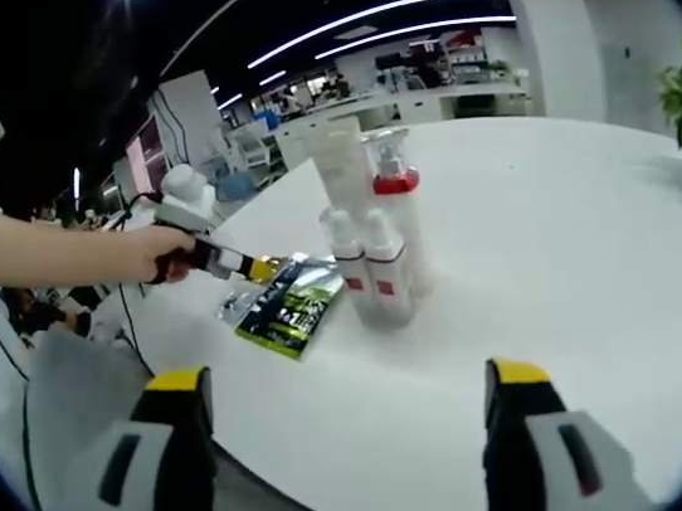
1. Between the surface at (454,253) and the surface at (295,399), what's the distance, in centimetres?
24.4 centimetres
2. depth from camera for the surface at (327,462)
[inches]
6.2 inches
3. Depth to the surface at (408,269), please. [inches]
9.2 inches
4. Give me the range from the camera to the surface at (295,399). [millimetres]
215 millimetres
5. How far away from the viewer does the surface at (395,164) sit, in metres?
0.206 metres
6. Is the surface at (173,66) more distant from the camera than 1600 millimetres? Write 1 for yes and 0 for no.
1
